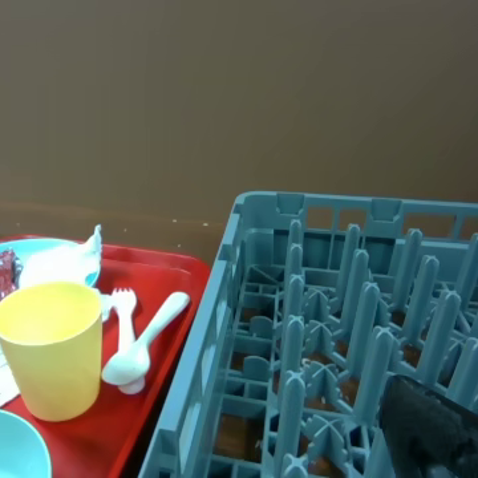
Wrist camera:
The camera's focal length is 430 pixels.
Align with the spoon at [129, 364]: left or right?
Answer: left
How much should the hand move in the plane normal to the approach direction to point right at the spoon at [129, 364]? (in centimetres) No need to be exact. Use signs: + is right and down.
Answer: (-4, 16)
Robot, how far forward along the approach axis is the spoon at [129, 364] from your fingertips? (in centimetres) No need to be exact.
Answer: 20
